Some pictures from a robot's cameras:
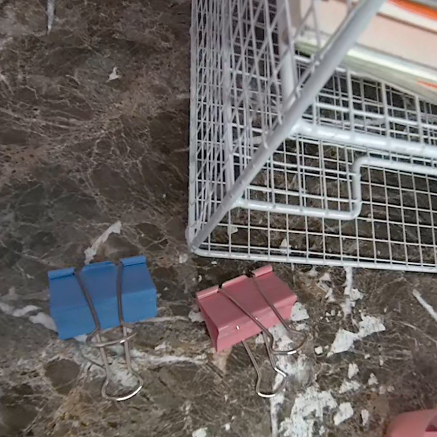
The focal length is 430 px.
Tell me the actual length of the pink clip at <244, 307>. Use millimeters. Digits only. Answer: 52
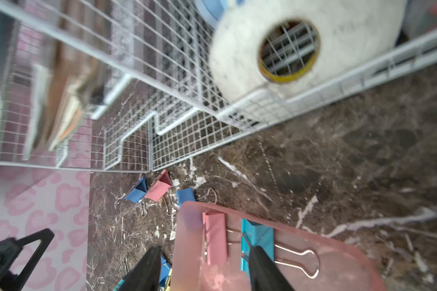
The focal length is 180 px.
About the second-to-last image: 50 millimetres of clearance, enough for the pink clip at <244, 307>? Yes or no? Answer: Yes.
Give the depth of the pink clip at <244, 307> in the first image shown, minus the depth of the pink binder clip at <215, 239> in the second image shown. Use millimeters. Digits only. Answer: 36
